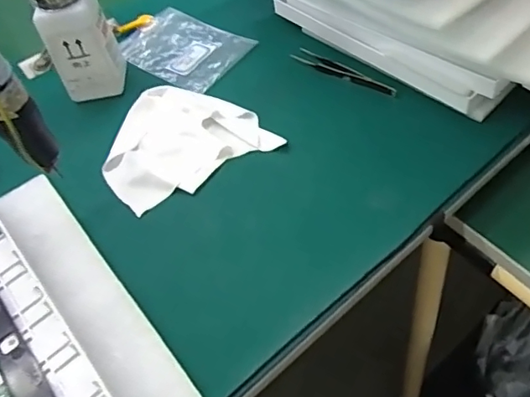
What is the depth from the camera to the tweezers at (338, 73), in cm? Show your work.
Edge pixels: (292, 55), (396, 93)
True size parallel to the image plane ≈ 11.2 cm
Size in the image = √((396 - 292)² + (93 - 55)²) = 111 px
Focal length ≈ 530 px
Depth = focal length × true size / size in the image = 530 × 11.2 / 111 = 53.5 cm
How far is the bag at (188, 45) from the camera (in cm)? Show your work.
Edge pixels: (120, 44), (256, 42)
True size parallel to the image plane ≈ 14.9 cm
Size in the image = √((256 - 120)² + (44 - 42)²) = 136 px
Depth = focal length × true size / size in the image = 530 × 14.9 / 136 = 58.1 cm
